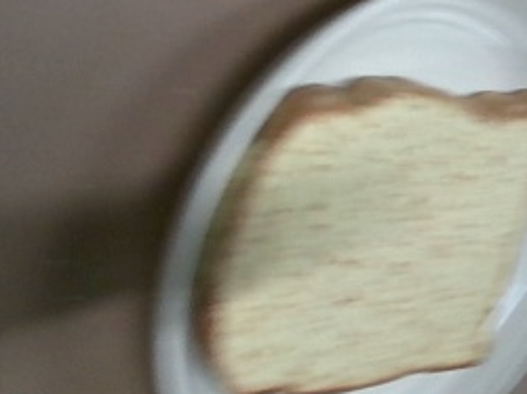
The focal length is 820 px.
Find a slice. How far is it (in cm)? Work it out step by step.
Position in the image: (378, 203)
Opposite edges: (318, 392), (416, 85)
Apparent span = √((416 - 318)² + (392 - 85)²) = 322 px
True span ≈ 11.5 cm
Depth = focal length × true span / apparent span = 820 × 11.5 / 322 = 29.3 cm
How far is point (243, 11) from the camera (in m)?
0.247
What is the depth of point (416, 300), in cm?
30.9
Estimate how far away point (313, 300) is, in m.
0.275
